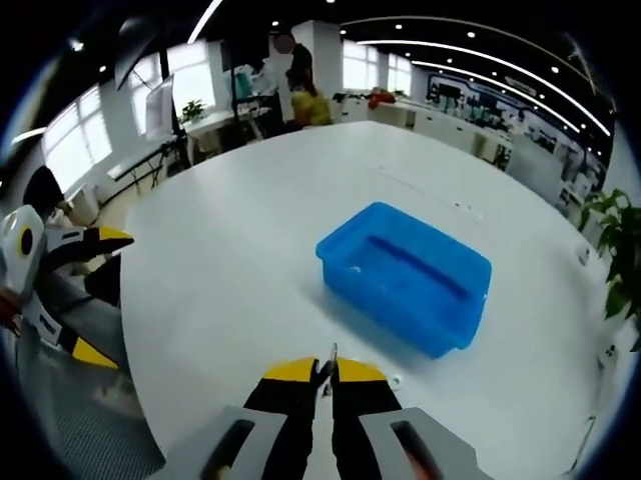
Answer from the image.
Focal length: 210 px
* **estimated depth of pixel (465, 334):** 136 mm
* **Euclidean pixel (465, 334)–pixel (278, 111):** 2746 mm
* **pixel (194, 174) observed depth:** 502 mm
